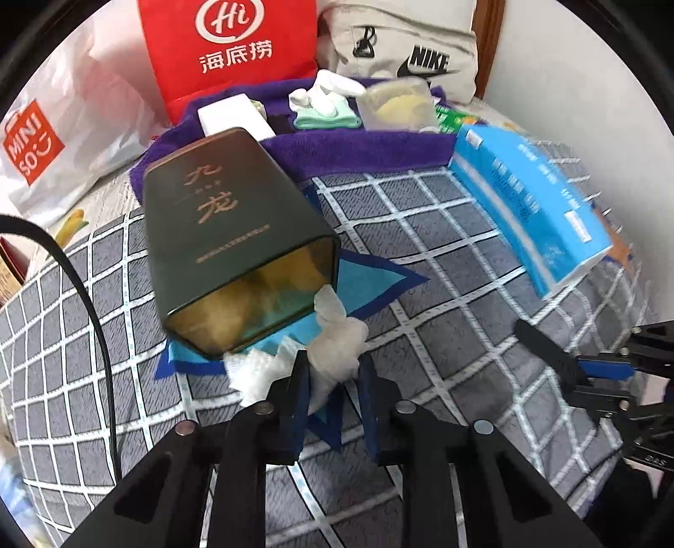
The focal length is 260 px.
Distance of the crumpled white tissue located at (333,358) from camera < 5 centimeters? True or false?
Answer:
false
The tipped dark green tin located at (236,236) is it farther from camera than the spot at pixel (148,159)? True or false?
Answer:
false
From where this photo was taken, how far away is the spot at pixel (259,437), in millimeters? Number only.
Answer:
67
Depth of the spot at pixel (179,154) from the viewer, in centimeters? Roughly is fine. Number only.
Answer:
12
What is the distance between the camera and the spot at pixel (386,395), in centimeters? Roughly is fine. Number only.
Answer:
9
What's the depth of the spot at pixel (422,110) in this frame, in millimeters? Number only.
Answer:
217
